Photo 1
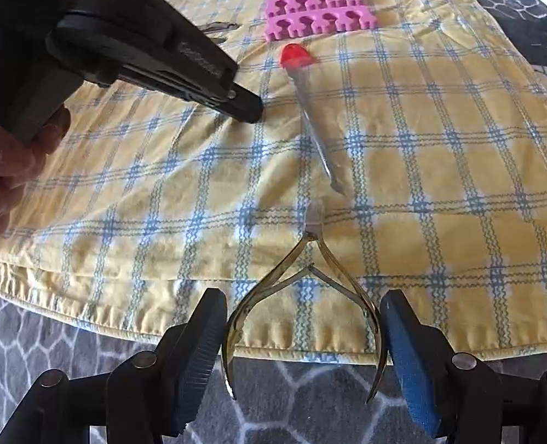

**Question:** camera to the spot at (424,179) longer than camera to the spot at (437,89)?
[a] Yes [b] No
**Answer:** b

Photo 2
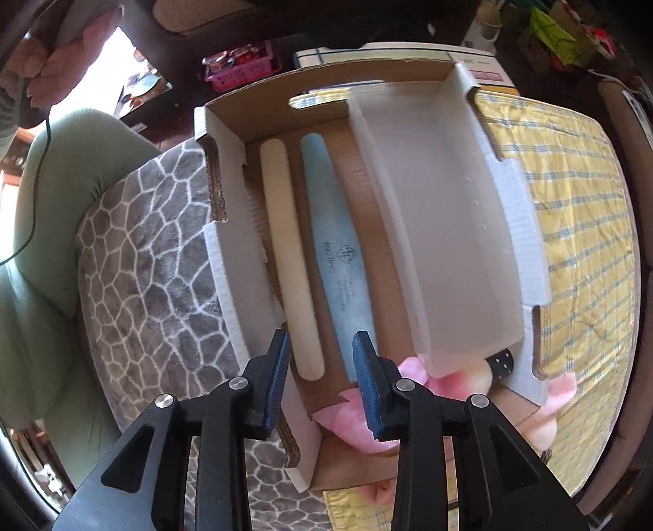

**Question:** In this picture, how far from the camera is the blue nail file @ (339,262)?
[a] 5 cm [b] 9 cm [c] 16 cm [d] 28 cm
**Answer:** c

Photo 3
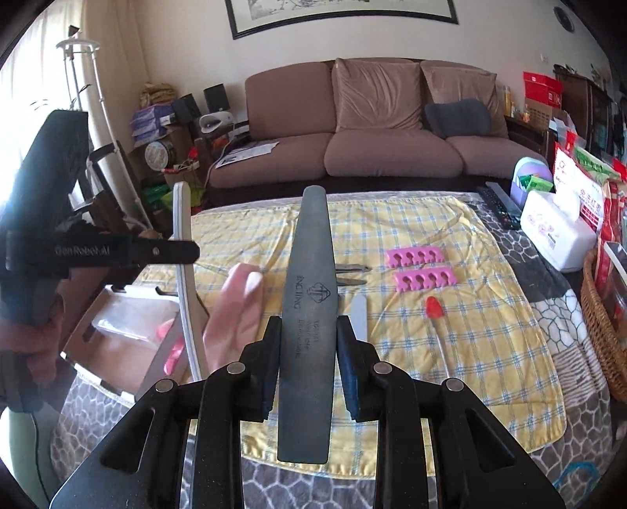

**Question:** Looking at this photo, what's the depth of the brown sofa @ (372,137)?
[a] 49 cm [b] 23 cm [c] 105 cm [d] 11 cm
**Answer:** c

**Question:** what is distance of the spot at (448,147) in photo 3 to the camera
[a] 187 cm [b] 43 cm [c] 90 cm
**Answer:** c

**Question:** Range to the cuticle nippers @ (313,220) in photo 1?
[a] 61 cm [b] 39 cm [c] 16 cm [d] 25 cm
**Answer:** c

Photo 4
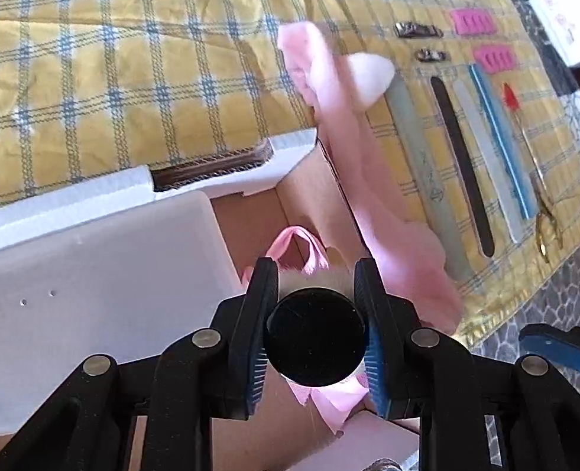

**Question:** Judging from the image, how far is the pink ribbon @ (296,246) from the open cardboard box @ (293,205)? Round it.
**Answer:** 3 cm

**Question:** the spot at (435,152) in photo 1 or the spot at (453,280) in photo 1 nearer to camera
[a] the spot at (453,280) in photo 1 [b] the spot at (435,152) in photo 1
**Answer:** a

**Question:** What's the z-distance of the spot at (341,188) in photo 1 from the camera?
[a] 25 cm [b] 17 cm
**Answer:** b

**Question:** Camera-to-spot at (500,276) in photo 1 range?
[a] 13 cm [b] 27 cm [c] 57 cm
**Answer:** a

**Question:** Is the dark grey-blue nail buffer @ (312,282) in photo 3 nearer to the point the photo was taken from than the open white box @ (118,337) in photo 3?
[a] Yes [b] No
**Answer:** a

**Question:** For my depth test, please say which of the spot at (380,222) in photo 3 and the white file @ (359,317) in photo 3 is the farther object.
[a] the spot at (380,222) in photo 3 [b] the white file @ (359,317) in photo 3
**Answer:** a

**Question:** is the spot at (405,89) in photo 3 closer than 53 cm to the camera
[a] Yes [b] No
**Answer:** b

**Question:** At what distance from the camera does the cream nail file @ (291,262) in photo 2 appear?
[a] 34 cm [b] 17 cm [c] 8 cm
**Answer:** b

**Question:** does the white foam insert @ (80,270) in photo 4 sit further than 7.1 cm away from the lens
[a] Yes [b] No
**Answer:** a

